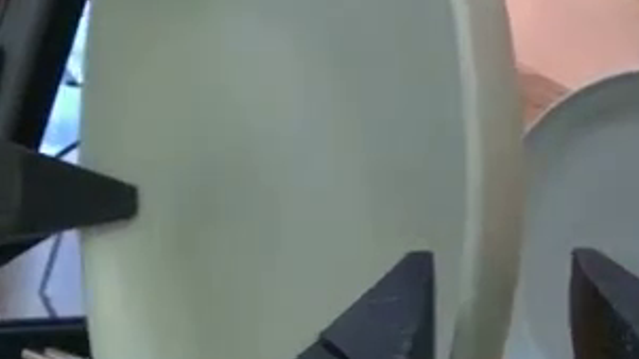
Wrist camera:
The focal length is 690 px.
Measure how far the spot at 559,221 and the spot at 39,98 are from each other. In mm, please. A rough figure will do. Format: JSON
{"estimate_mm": 755}
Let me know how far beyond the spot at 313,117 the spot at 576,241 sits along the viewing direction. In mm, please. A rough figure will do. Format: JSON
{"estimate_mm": 161}
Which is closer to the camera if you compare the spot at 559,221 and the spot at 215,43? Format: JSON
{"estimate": "spot at 215,43"}
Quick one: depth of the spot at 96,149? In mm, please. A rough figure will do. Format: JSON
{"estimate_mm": 259}
